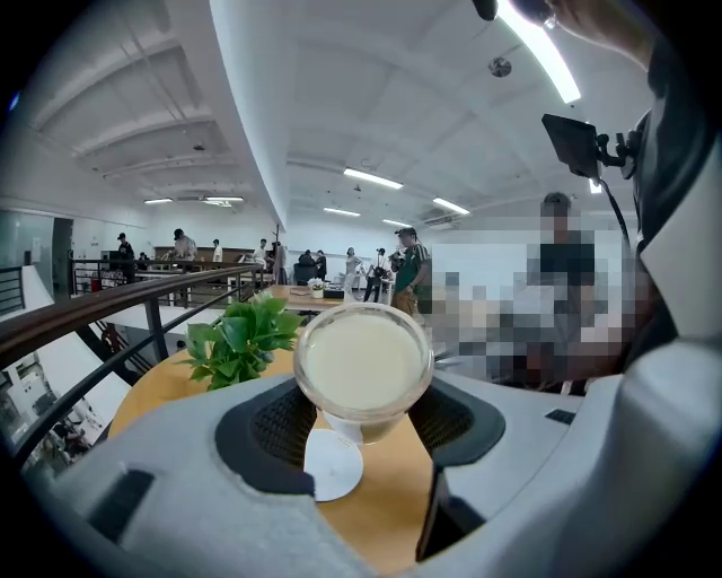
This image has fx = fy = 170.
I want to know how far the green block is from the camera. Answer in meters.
I don't see the green block anywhere in the frame.

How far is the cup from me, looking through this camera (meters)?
approximately 0.05 meters

